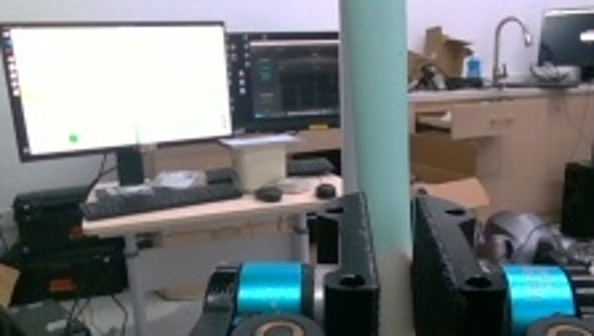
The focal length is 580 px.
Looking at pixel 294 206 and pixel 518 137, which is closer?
pixel 294 206

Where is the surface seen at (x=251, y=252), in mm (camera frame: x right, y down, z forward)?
(-158, 302, 2056)

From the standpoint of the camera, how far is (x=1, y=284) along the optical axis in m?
2.446

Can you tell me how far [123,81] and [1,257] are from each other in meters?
1.514

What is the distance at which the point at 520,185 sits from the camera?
3028 mm

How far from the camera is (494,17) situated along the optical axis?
3489 mm

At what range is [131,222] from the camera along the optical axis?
1526 millimetres

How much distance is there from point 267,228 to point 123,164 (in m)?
0.548

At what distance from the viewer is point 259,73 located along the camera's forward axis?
6.324 ft

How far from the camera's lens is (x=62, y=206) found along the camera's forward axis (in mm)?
2657

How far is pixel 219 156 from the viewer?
6.957ft

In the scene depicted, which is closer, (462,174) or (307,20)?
(462,174)

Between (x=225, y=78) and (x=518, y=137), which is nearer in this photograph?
(x=225, y=78)

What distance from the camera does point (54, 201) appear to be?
8.725 feet

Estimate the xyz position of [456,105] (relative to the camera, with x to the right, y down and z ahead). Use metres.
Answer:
(0.778, -0.300, 2.787)

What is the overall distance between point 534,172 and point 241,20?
173.8cm

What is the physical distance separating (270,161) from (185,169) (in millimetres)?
458

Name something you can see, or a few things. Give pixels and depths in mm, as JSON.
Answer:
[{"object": "mint shoehorn", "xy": [374, 100], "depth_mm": 109}]
